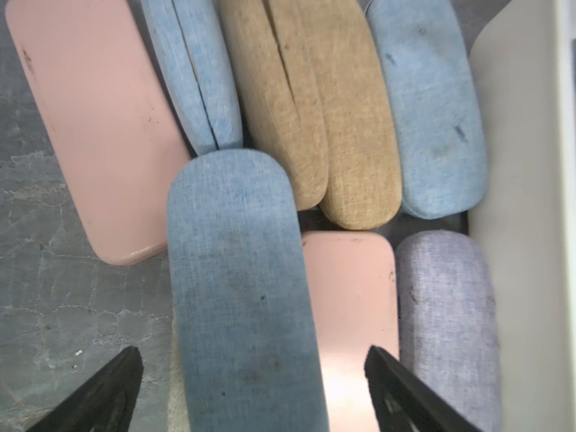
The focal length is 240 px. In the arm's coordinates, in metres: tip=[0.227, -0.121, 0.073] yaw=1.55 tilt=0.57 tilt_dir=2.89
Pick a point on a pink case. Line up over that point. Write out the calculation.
Pink case: at (114, 134)
Going straight down, the gripper lands at: (253, 351)
Offset right in the picture: about -0.073 m
Offset up in the picture: about 0.100 m
Picture right, in the arm's axes = (cos(yaw), sin(yaw)) = (cos(1.55), sin(1.55)) = (0.021, 1.000)
Picture up, in the arm's axes = (-sin(yaw), cos(yaw)) = (-1.000, 0.021)
Move = offset right * picture right + offset up * picture up = -0.073 * (0.021, 1.000) + 0.100 * (-1.000, 0.021) = (-0.102, -0.071) m
Target = tip + move = (0.227, -0.121) + (-0.102, -0.071) = (0.125, -0.192) m
Length of the move = sqrt((-0.102)^2 + (-0.071)^2) = 0.124 m
Lined up before moving (within 0.02 m)? 0.124 >= 0.02, so no
